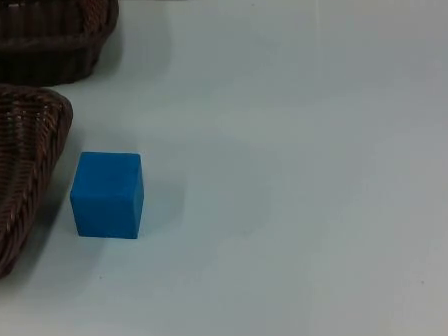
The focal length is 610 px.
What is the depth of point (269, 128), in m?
0.57
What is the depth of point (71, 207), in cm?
52.0
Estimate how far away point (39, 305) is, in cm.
45.9
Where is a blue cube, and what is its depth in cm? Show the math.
Position in the image: (107, 193)
Edges: (105, 237), (108, 153)
Size in pixels = √((108 − 105)² + (237 − 153)²) = 84 px
Actual size ≈ 6.8 cm
Depth = focal length × actual size ÷ size in pixels = 610 × 6.8 ÷ 84 = 49.4 cm
